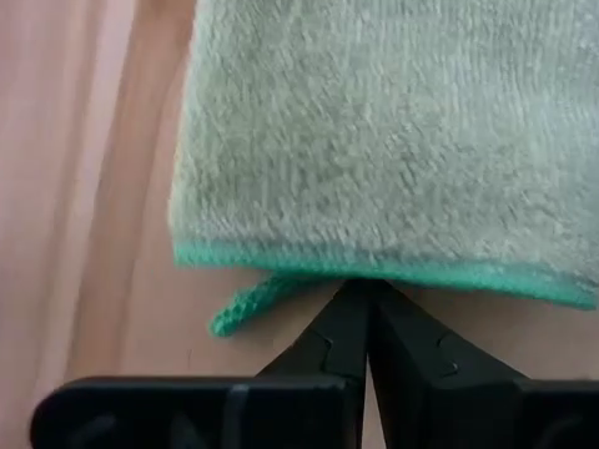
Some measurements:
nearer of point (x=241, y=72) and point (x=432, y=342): Point (x=432, y=342)
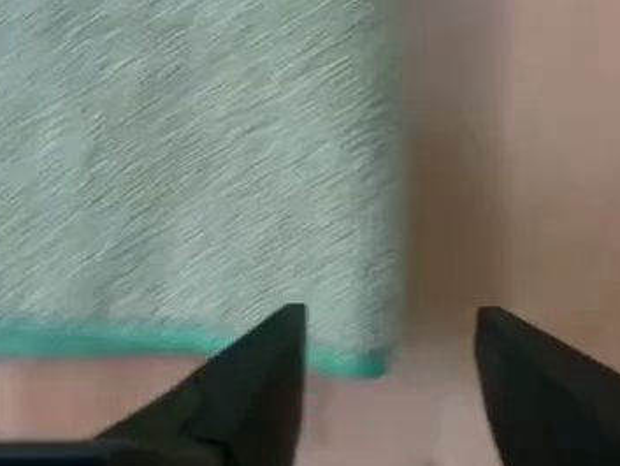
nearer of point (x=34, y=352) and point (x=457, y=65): Point (x=457, y=65)
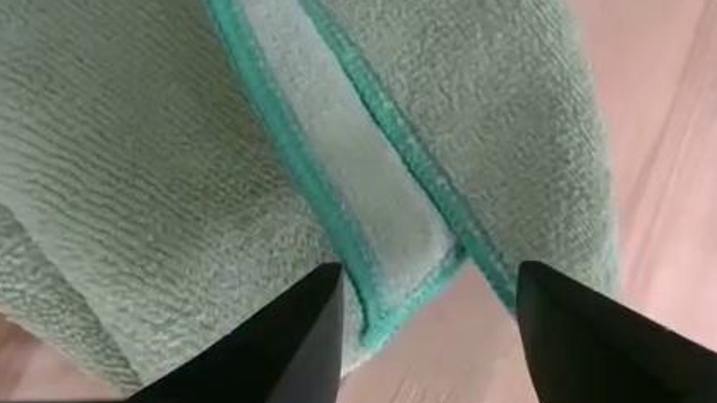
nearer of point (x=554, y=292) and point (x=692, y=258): Point (x=554, y=292)
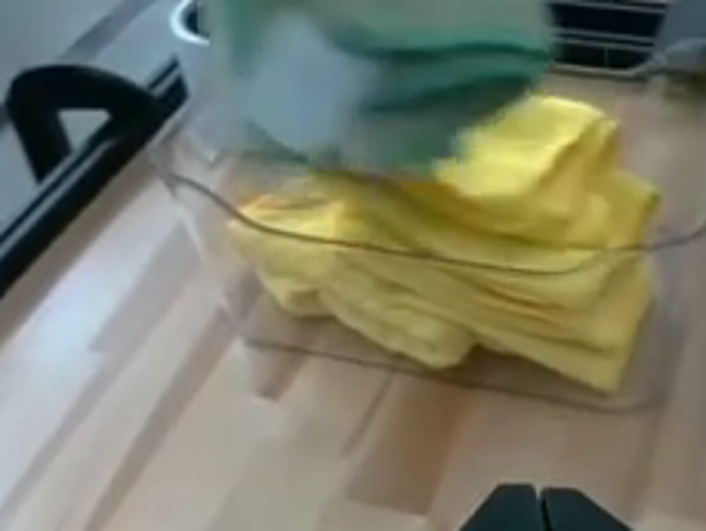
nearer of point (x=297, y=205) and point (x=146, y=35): Point (x=297, y=205)
